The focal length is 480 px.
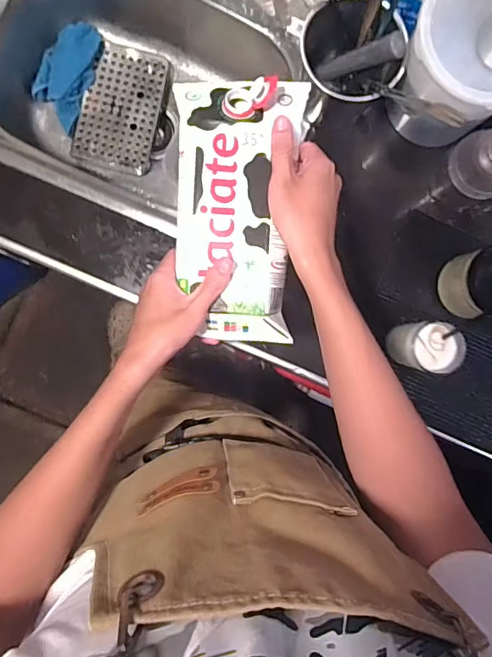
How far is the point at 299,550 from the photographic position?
314 millimetres

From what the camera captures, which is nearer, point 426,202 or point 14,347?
point 426,202

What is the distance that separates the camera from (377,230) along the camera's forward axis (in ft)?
2.408

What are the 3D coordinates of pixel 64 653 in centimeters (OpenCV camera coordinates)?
(-9.0, 16.1, 23.5)

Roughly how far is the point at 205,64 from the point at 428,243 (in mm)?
532

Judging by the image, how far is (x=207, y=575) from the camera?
11.04 inches

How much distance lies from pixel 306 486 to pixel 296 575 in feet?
0.423

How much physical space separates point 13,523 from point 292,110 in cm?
45.8

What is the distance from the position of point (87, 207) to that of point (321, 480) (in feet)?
1.713

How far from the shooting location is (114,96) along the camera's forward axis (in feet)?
2.864

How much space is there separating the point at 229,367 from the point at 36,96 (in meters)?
0.875

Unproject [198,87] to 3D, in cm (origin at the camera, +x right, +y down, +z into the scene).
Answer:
(-4.9, -24.7, 48.9)

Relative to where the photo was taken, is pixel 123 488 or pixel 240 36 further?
pixel 240 36

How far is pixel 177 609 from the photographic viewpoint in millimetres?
251

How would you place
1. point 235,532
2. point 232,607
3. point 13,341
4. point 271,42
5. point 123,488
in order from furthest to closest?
point 13,341, point 271,42, point 123,488, point 235,532, point 232,607

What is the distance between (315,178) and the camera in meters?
0.454

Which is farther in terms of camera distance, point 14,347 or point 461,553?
point 14,347

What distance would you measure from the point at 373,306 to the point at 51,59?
71.5 cm

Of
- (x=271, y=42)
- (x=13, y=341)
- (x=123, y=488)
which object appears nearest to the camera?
(x=123, y=488)

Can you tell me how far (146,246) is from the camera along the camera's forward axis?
2.399 feet

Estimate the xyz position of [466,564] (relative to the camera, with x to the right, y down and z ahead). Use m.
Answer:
(0.170, 0.181, 0.366)

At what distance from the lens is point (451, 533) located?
40.0 cm

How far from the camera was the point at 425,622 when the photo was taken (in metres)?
0.268
